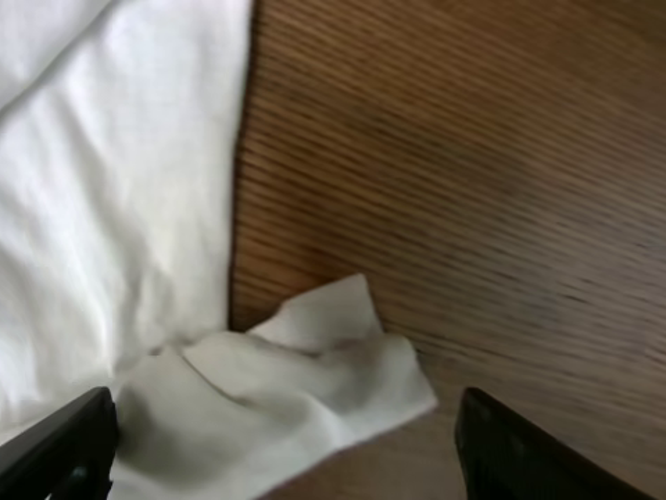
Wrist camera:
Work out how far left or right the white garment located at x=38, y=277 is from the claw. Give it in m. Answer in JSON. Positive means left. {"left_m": 0.061}
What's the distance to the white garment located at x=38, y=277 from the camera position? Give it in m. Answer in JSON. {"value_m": 0.110}
